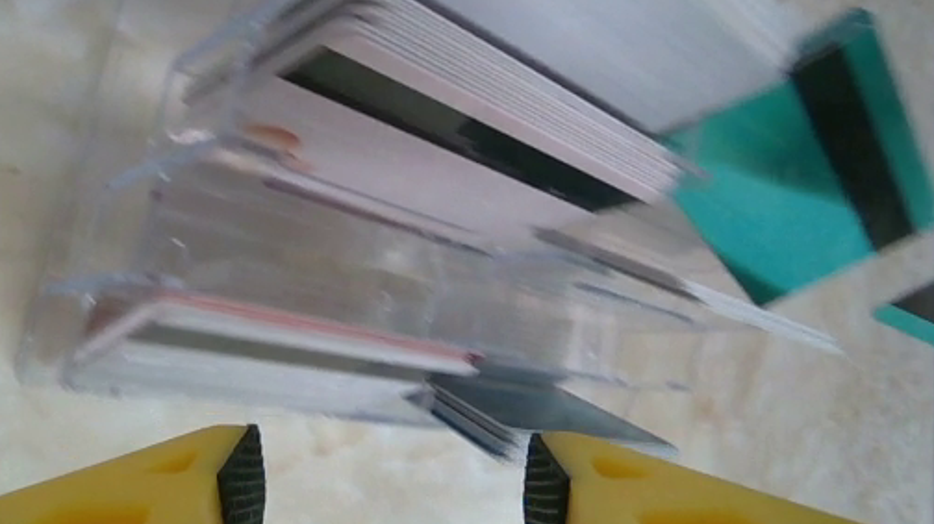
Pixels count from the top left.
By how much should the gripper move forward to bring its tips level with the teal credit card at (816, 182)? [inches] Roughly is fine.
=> ~4 inches
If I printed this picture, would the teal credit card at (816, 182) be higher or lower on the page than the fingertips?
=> Higher
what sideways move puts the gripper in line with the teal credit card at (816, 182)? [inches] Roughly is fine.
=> Right 4 inches
